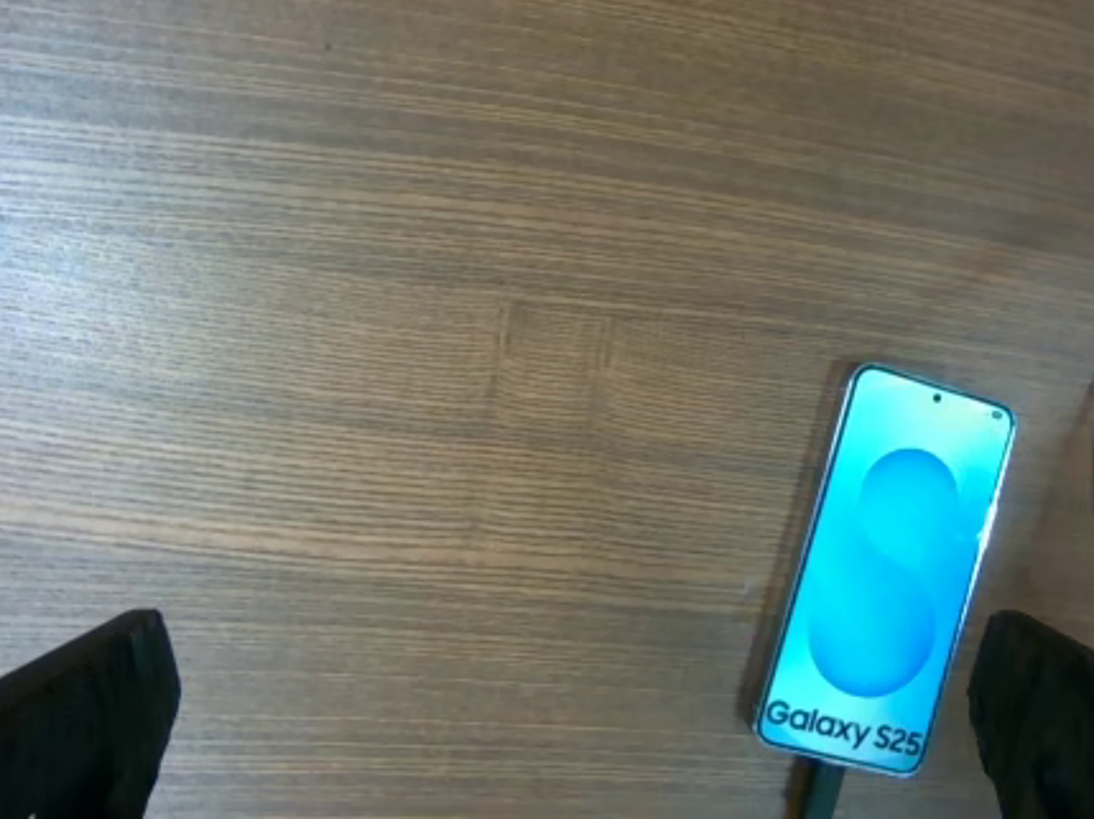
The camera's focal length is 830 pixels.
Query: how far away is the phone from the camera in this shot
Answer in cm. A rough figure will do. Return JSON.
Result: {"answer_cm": 31}
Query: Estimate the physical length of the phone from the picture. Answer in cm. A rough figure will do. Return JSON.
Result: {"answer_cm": 15}
